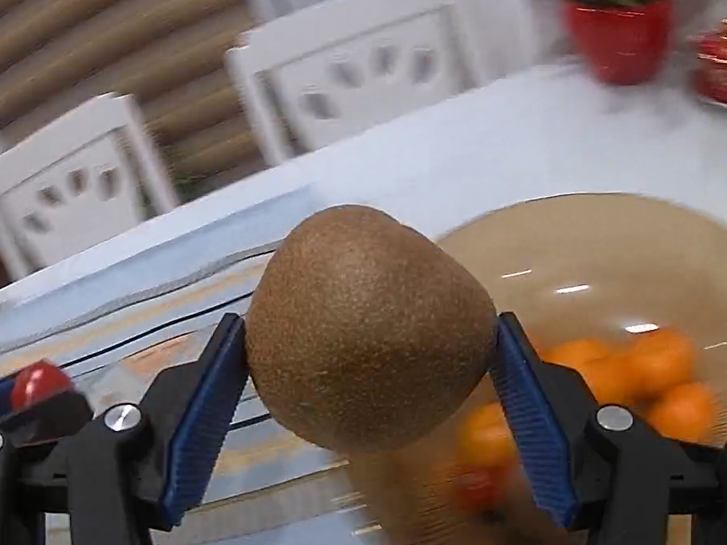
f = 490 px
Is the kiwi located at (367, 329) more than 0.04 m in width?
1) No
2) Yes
2
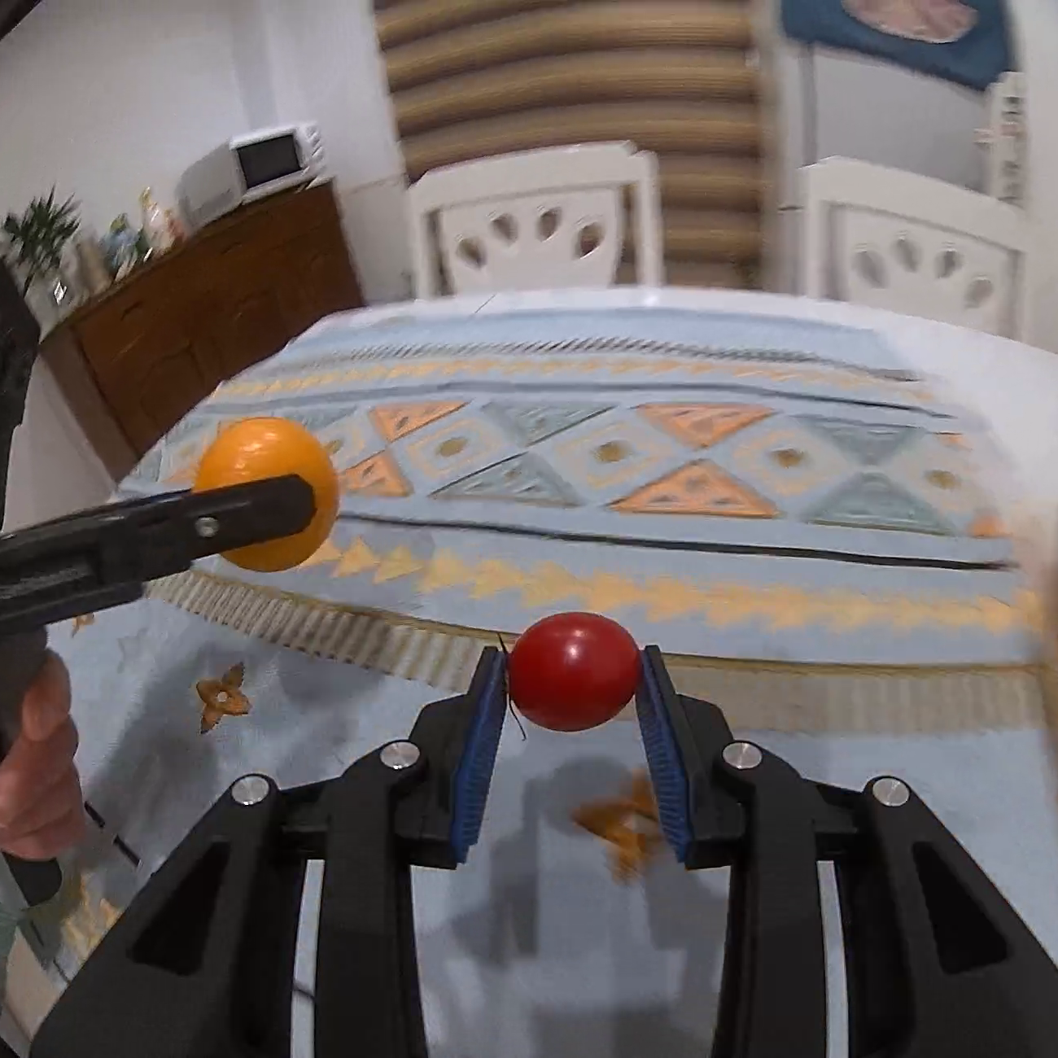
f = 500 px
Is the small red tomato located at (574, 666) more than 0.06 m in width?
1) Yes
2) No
2
